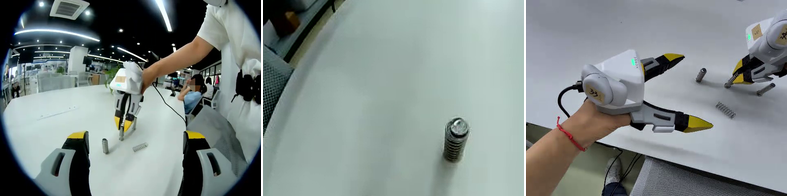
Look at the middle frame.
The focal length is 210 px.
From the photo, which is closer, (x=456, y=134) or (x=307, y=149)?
(x=456, y=134)

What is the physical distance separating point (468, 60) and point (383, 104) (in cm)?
10.6

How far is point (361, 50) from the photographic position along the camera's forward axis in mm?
263

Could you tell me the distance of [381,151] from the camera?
185mm

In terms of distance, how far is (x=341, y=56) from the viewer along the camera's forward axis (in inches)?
10.43

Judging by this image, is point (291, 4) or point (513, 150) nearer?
point (513, 150)

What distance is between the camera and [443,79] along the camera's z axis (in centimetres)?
21.5

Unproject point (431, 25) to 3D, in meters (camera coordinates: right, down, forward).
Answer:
(0.045, -0.100, 0.268)

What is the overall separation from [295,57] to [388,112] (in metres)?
1.56

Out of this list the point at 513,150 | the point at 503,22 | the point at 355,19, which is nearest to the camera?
the point at 513,150

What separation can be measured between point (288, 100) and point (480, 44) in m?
0.25

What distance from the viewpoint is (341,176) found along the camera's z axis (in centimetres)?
18.0

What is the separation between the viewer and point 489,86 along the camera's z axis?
7.95 inches

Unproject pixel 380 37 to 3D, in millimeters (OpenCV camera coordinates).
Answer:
(-19, -80, 269)

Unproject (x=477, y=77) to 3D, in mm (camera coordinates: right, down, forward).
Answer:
(87, -25, 210)

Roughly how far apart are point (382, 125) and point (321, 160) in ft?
0.23

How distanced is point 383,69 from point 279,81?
0.16m

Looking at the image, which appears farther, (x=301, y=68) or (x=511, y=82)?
(x=301, y=68)

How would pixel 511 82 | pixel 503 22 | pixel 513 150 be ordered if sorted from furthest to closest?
pixel 503 22 → pixel 511 82 → pixel 513 150

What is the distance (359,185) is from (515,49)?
0.23 metres

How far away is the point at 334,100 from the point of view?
8.95 inches

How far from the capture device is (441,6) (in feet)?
0.96

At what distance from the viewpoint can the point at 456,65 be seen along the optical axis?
22.3cm
